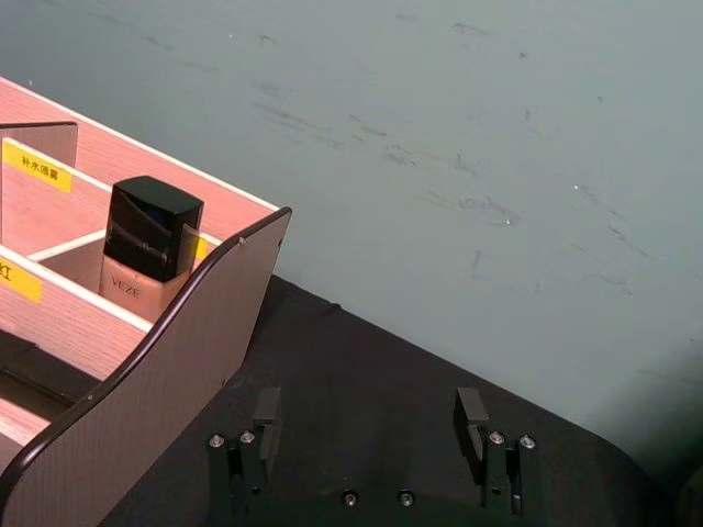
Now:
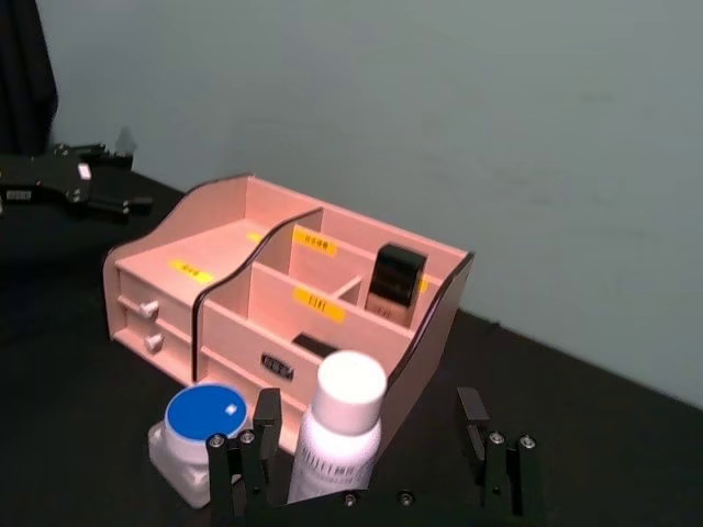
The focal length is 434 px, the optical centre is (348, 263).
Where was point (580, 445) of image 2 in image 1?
[412, 467]
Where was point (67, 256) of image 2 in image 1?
out of view
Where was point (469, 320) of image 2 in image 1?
[302, 298]
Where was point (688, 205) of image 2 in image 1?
[554, 176]
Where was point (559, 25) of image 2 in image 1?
out of view
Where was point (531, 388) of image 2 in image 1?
[363, 390]
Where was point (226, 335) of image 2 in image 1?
out of view
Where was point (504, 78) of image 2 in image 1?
out of view
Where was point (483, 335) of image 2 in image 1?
[317, 320]
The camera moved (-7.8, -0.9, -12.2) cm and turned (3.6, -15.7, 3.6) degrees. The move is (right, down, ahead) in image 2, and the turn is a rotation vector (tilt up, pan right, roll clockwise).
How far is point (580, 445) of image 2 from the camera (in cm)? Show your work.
Same point in image 1: (412, 467)
Lens distortion: small
Without the rotation = (412, 467) rotated by (-3.6, 15.7, -3.6) degrees = (563, 513)
Parallax in y = 513 - 445 = 68 px
Pixels from centre = 513 - 263 = 250 px
Depth = (focal length * move down - pixels from centre * move ahead) / parallax = (434 * (-0.9) - 250 * (-12.2)) / 68 = (-390.6 - (-3050)) / 68 = 2659.4 / 68 = 39.1 cm
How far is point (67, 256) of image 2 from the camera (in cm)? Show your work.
Same point in image 1: out of view, so can't triangulate
Depth ≈ 53.7 cm
